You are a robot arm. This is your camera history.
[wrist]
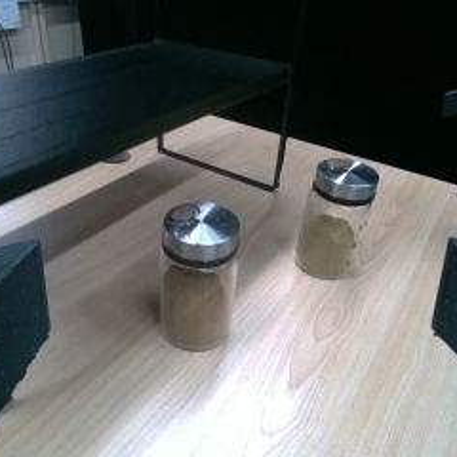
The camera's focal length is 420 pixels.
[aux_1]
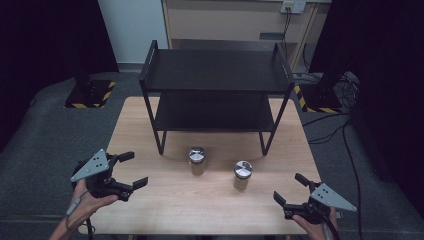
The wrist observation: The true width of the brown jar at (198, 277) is 2.8 inches.
